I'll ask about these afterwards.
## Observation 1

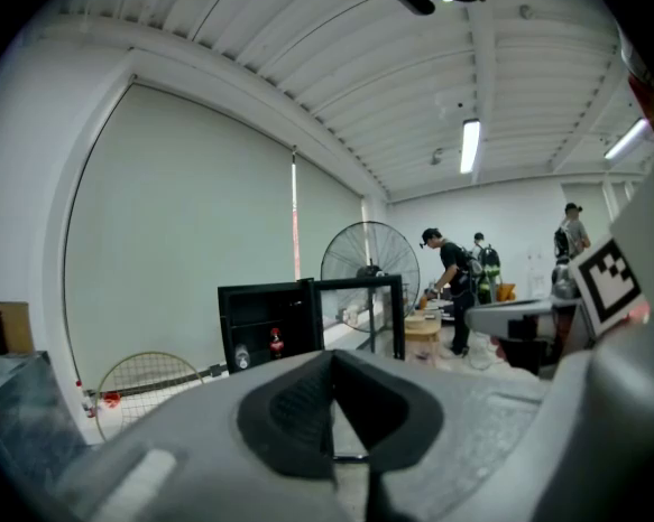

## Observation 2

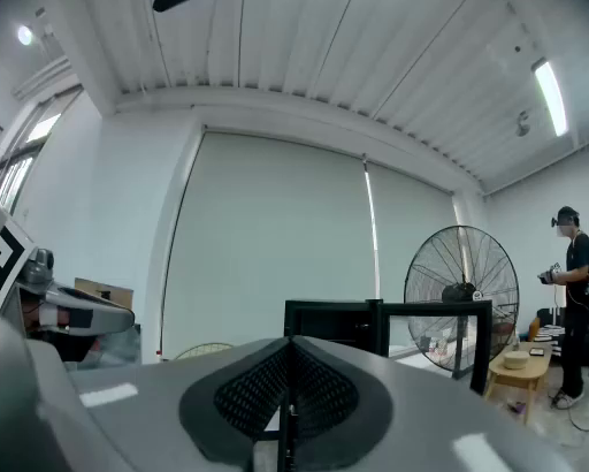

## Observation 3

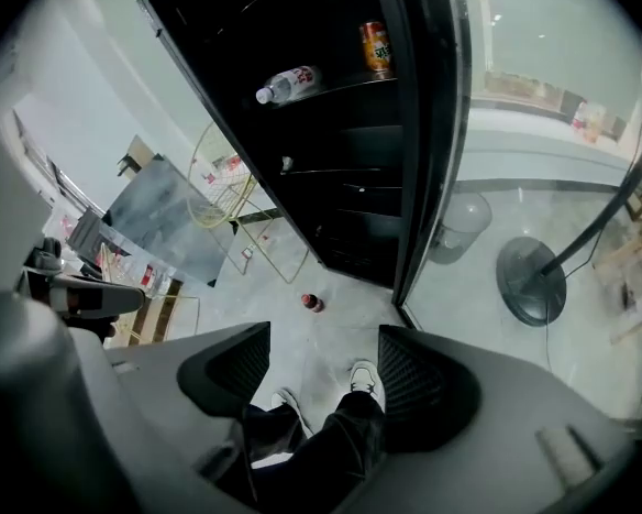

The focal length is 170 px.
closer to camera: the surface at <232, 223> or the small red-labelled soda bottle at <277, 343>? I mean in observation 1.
small red-labelled soda bottle at <277, 343>
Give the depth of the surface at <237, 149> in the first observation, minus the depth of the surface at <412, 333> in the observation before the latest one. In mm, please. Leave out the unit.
700
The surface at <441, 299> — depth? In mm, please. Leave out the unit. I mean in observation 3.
566
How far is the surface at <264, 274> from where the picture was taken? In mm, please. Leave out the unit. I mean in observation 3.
956
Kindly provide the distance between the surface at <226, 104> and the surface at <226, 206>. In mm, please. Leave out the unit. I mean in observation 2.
981
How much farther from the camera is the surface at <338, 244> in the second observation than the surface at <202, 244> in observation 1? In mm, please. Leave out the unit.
452
